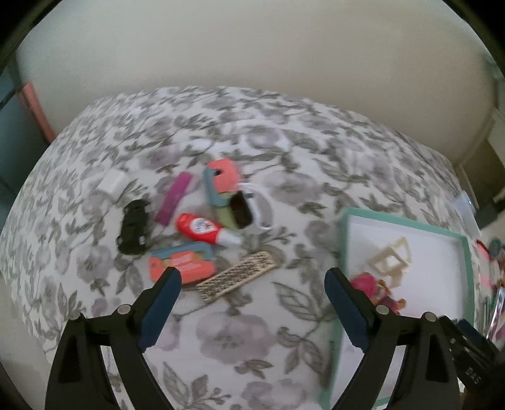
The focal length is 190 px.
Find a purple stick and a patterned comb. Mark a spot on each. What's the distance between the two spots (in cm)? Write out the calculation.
Purple stick: at (175, 199), depth ≈ 23.2 cm
Patterned comb: at (237, 278), depth ≈ 18.1 cm
Difference in the image plane ≈ 11.6 cm
Depth difference = 23.2 - 18.1 = 5.1 cm
Distance = sqrt(difference in the image plane^2 + depth difference^2) = sqrt(11.6^2 + 5.1^2) = 12.7 cm
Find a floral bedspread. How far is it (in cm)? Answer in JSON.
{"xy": [240, 341], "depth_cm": 16.3}
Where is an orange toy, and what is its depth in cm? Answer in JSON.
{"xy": [185, 265], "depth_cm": 18.0}
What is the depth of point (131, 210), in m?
0.21
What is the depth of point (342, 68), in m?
0.31
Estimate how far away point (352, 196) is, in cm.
24.8
